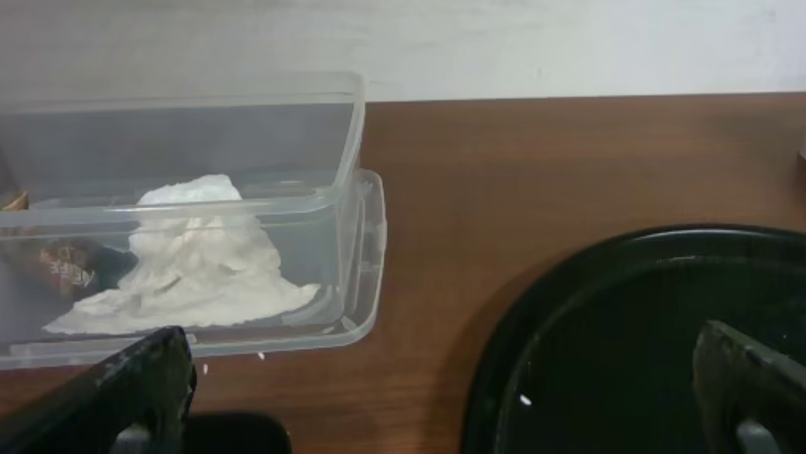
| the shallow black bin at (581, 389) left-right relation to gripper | right |
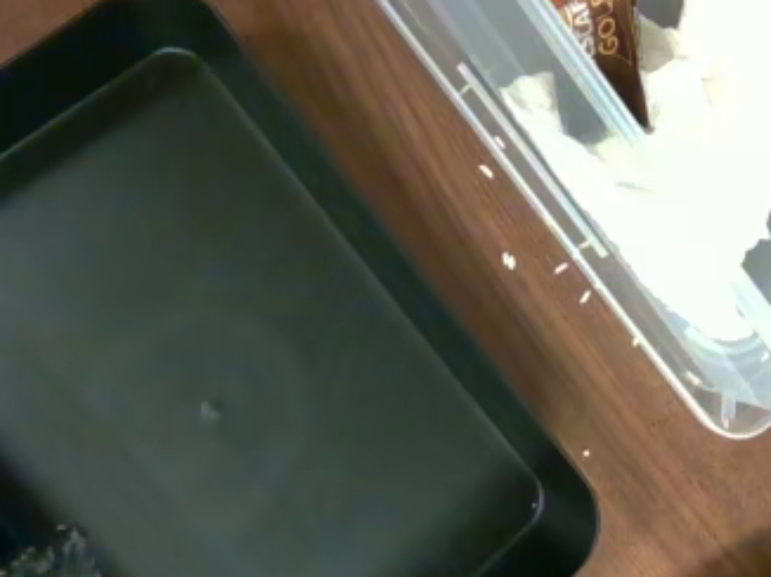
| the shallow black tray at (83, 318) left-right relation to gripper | left |
